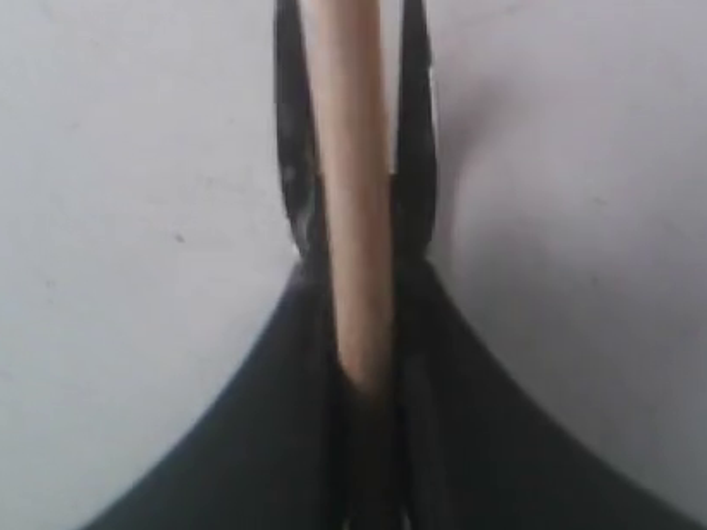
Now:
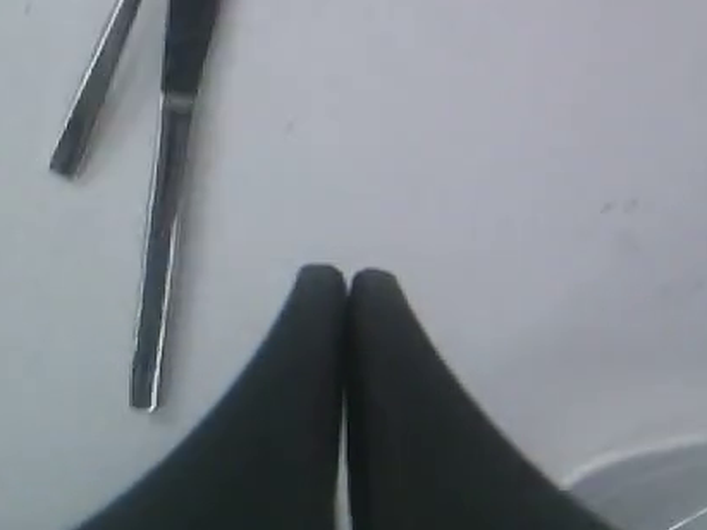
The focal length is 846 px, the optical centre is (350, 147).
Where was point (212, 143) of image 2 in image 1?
out of view
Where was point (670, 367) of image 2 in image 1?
out of view
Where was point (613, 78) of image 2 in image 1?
out of view
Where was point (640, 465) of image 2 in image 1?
out of view
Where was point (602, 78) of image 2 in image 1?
out of view
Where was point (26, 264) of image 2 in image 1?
out of view
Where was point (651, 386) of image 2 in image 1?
out of view
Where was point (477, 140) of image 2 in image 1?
out of view
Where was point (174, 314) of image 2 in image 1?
out of view
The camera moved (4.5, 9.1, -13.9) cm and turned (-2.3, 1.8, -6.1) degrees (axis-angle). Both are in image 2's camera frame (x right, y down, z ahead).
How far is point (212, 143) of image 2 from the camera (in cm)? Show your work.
Match in image 1: out of view, so can't triangulate
Depth ≈ 28.2 cm
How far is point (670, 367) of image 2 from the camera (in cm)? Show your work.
Match in image 1: out of view, so can't triangulate
Depth ≈ 28.6 cm
